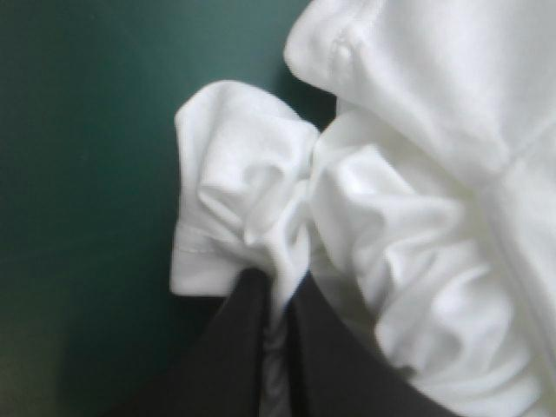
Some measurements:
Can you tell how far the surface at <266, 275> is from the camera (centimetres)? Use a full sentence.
Relative to the camera, the surface at <266, 275> sits at a depth of 11 centimetres.

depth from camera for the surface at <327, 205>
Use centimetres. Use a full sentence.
The surface at <327, 205> lies at roughly 12 centimetres from the camera.

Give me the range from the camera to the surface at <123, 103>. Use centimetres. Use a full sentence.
In this image, the depth of the surface at <123, 103> is roughly 14 centimetres.

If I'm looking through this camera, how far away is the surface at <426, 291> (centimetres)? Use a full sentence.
In this image, the depth of the surface at <426, 291> is roughly 10 centimetres.

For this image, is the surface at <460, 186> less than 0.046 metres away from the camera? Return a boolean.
False

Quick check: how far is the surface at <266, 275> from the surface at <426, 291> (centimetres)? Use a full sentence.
distance from the surface at <266, 275> to the surface at <426, 291> is roughly 4 centimetres

